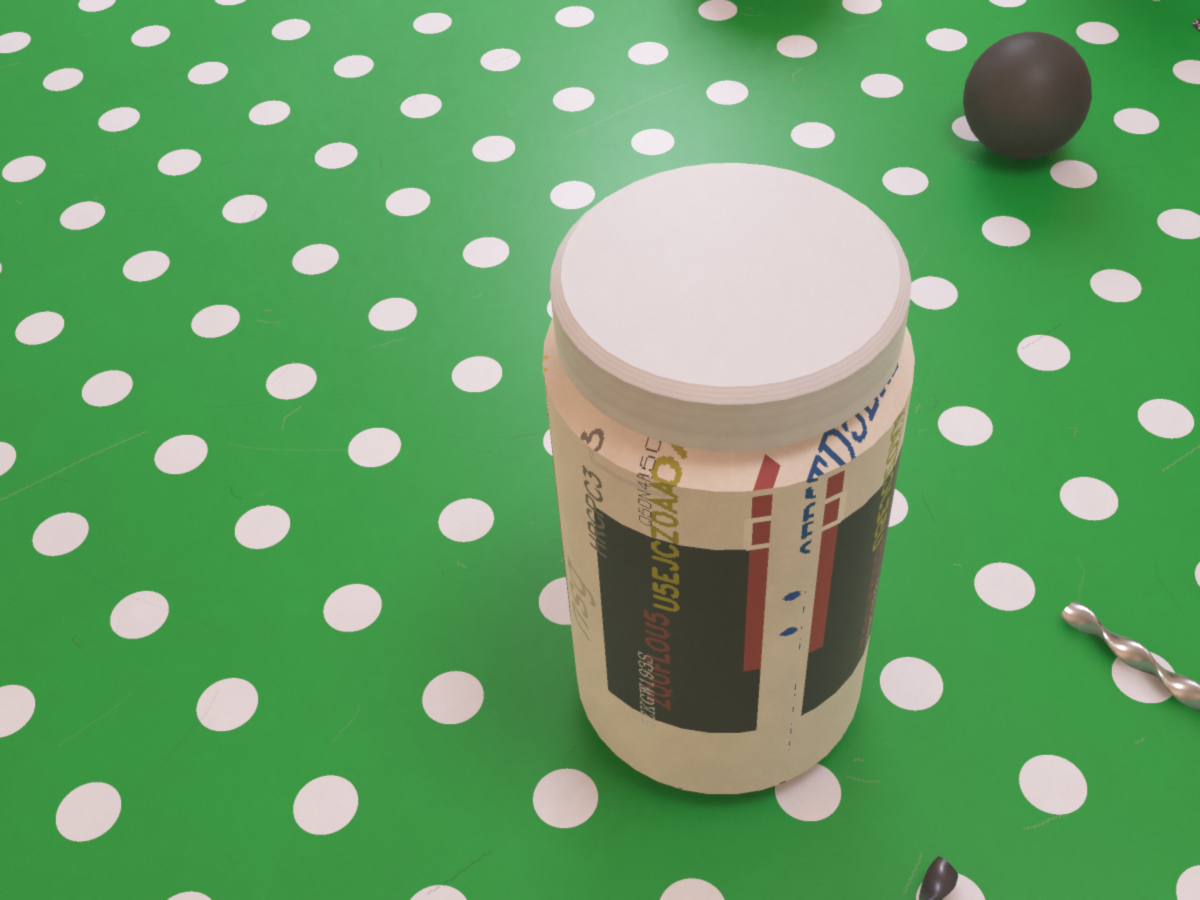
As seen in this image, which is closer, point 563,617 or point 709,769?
point 709,769

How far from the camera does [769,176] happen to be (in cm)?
25.4

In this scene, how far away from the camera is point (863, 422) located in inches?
9.28

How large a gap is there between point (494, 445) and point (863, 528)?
0.155 metres

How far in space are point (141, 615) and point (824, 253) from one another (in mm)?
208

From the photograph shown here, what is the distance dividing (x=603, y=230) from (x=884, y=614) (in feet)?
0.473

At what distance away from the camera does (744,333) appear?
22.7 cm

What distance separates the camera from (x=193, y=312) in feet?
1.414

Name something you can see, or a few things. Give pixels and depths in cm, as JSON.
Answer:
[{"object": "ball", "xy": [1027, 95], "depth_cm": 43.3}]

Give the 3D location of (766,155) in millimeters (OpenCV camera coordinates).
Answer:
(56, -99, 470)

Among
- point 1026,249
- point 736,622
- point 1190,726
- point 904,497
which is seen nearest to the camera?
point 736,622

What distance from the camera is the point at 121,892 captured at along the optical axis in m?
0.306

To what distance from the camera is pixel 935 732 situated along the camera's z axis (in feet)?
1.057

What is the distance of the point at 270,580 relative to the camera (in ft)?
1.183

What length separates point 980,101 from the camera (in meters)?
0.443

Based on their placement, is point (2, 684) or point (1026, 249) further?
point (1026, 249)

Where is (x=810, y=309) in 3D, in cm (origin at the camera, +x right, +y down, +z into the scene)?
(3.5, -2.3, 23.0)

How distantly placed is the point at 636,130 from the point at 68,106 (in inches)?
8.19
